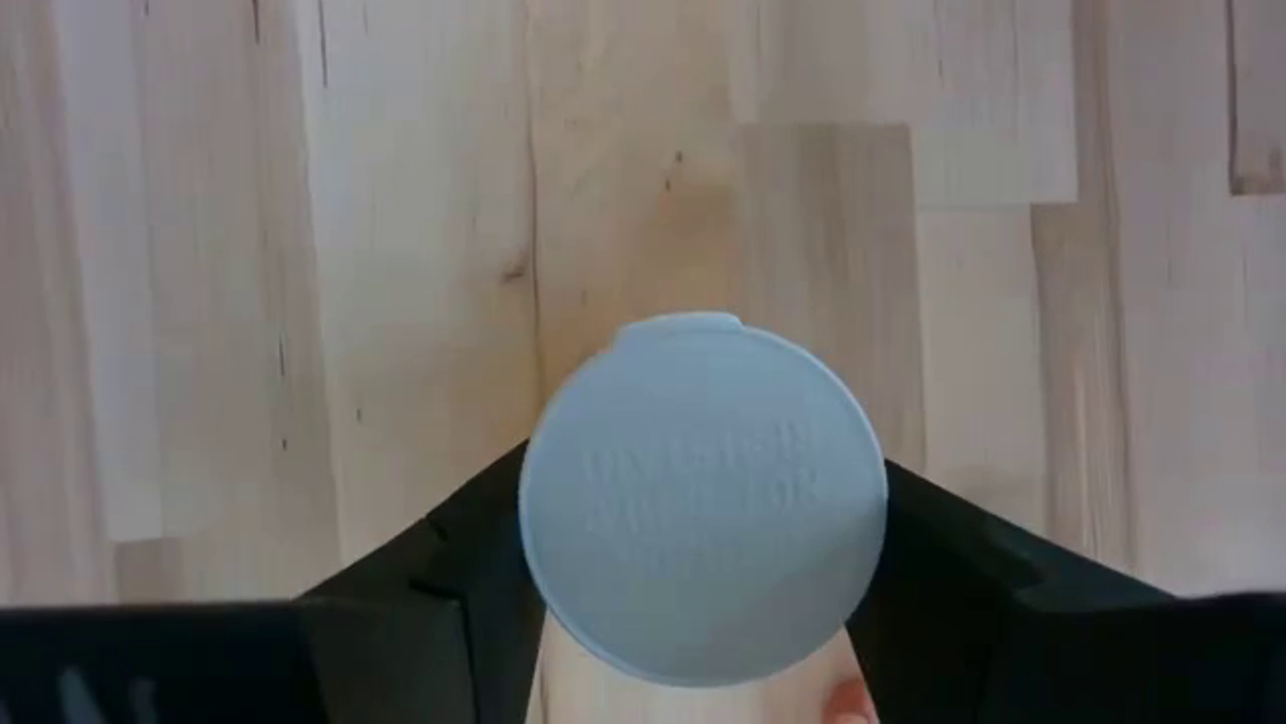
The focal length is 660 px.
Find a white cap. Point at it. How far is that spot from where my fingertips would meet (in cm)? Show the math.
Where the fingertips would meet: at (701, 471), depth: about 10.9 cm
White cap: at (704, 495), depth: about 7.9 cm
Forward = object depth - fingertip depth = 7.9 - 10.9 = -3.0 cm
Right of the fingertips: about -0.3 cm
Down from the fingertips: about -0.2 cm
Straight-line distance = sqrt(forward^2 + right^2 + down^2) = sqrt((-3.0)^2 + (-0.3)^2 + (-0.2)^2) = 3.0 cm
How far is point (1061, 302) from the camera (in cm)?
16.3
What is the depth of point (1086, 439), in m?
0.165
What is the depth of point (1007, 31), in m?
0.159
